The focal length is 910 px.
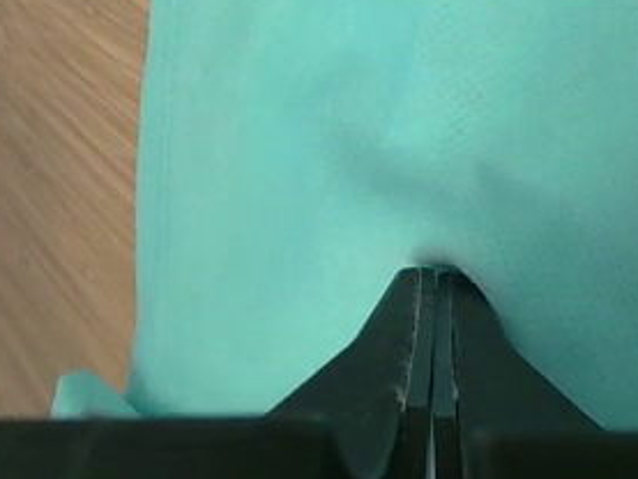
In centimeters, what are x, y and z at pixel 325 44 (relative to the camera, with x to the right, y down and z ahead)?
(0.1, -3.6, 16.8)

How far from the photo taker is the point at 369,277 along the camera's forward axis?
16.3cm

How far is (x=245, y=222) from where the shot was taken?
195 mm

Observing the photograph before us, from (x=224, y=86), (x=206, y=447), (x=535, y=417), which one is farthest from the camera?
(x=224, y=86)

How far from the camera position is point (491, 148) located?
0.14m

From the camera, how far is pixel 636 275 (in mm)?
120

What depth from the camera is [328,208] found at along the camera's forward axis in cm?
17.2

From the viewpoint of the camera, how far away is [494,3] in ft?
0.45

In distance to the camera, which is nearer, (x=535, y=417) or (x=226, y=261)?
(x=535, y=417)

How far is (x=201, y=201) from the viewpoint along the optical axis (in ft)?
0.69

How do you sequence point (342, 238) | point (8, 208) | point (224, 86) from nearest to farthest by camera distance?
point (342, 238)
point (224, 86)
point (8, 208)

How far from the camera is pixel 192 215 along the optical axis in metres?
0.21

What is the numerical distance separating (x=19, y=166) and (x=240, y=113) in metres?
0.13

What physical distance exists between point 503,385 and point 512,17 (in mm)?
63

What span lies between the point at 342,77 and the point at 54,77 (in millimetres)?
134

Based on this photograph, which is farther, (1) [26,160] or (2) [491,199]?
(1) [26,160]

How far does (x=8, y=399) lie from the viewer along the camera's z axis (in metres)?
0.32

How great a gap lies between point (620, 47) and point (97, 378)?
7.22 inches

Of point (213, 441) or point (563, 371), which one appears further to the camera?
point (563, 371)

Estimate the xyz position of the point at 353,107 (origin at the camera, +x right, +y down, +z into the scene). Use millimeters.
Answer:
(6, -24, 163)

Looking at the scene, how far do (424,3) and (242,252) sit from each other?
72mm

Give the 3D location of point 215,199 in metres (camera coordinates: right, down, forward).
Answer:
(-0.022, -0.009, 0.204)

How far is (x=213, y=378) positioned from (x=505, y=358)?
0.11m
